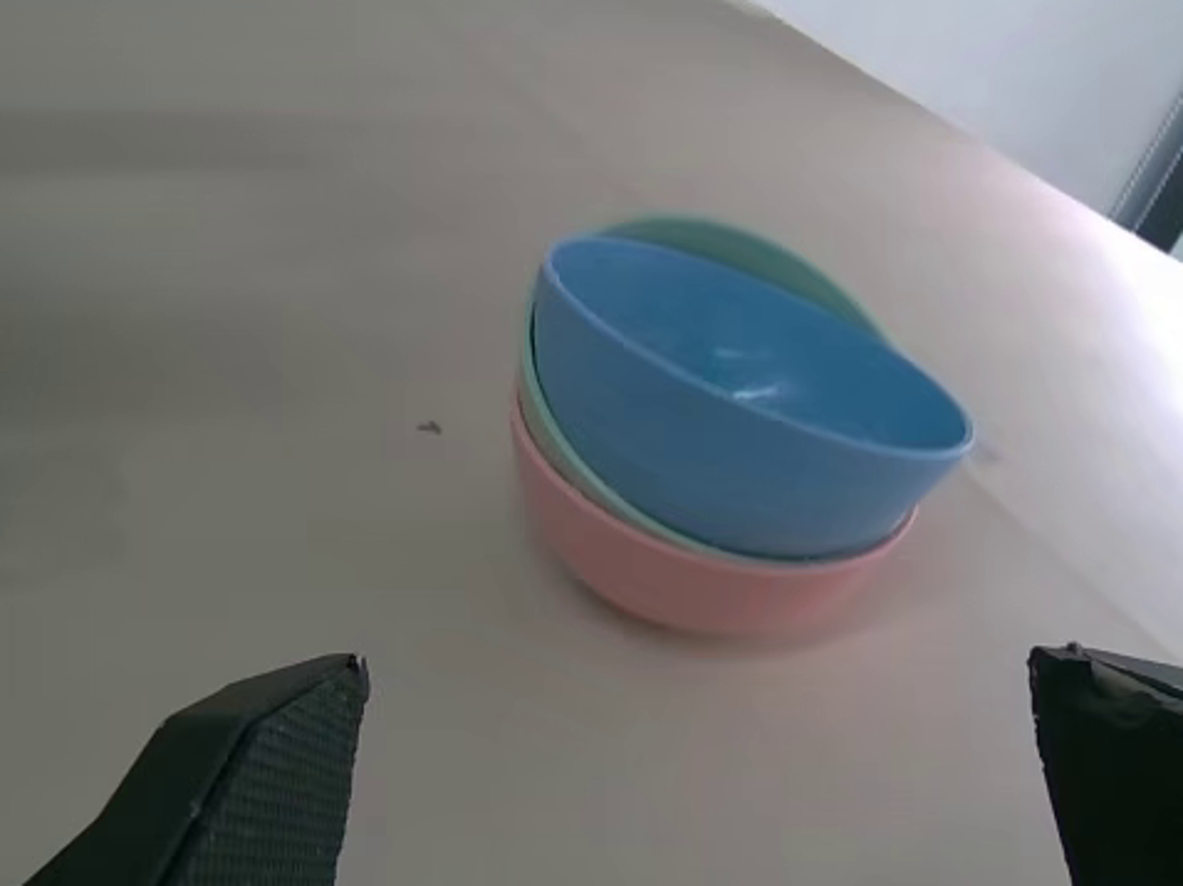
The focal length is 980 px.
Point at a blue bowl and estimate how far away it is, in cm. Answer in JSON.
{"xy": [748, 417], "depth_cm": 24.0}
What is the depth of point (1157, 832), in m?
0.08
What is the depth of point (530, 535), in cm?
32.1
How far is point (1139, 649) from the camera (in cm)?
36.0
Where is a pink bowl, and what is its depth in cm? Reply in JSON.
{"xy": [664, 585], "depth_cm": 28.1}
